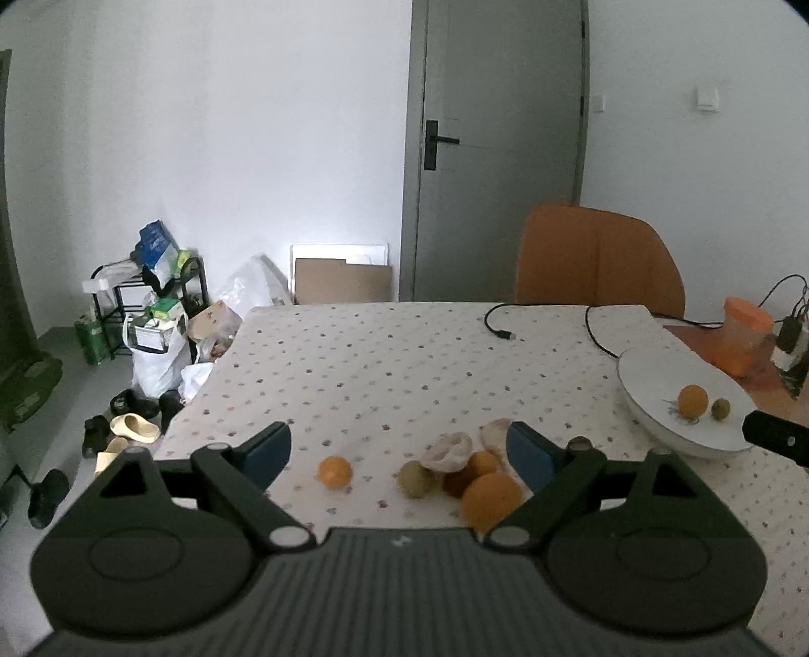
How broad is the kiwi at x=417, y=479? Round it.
1 inch.
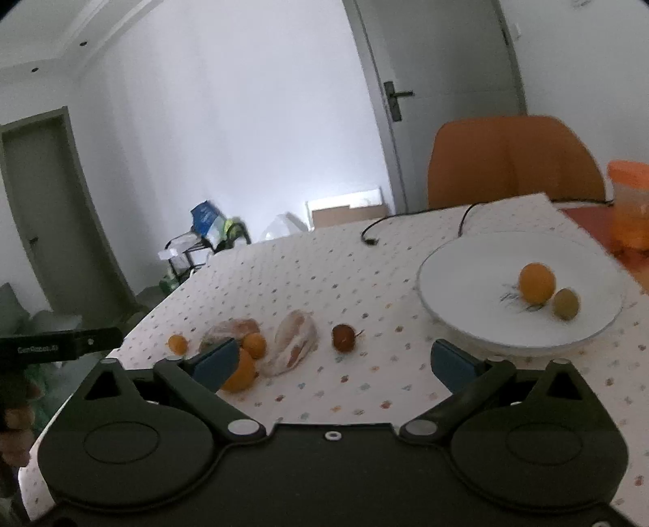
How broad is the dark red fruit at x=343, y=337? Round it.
1 inch.
